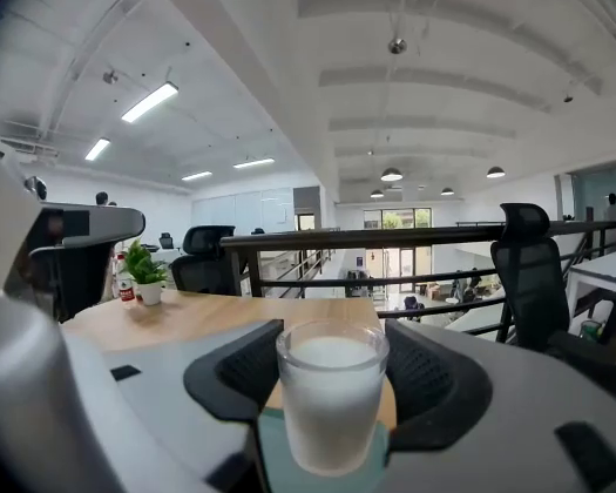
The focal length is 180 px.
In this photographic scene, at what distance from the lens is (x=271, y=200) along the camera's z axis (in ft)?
19.533

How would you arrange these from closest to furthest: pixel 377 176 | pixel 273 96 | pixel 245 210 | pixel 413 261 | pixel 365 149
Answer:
pixel 273 96 < pixel 365 149 < pixel 245 210 < pixel 377 176 < pixel 413 261

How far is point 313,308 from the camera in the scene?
647 mm

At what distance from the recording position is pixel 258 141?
15.948ft

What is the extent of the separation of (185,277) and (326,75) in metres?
3.712

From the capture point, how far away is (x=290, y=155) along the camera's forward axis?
216.64 inches

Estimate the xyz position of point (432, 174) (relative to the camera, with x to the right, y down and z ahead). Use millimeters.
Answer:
(5228, -3057, 6085)

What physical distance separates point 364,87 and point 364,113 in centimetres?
90.8

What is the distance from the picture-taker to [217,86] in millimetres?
2446

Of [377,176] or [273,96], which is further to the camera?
[377,176]

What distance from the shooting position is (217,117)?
3.474 meters

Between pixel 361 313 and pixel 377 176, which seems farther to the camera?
pixel 377 176

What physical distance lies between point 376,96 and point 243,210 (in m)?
5.286

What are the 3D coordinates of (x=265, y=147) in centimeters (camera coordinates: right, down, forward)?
(-142.6, -315.9, 523.9)

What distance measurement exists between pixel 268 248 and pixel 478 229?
102.2 cm

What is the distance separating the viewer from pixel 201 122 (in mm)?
3538

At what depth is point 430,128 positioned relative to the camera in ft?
11.343
